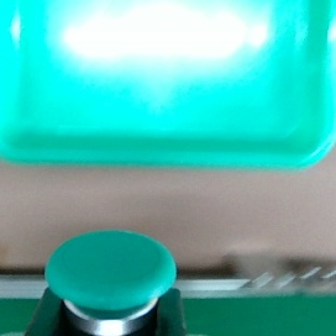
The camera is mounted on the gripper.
> From where this photo was taken, how far away is pixel (204, 164)? Use millimeters.
340mm
> What's the straight distance from the green tray at (156, 6) over to the green-capped button at (111, 272)? Use millimeters.
249mm
> Work out whether the green tray at (156, 6) or the green-capped button at (111, 272) is the more distant one.
The green tray
> From the camera, how far is pixel (328, 164)? Use millimeters.
368mm
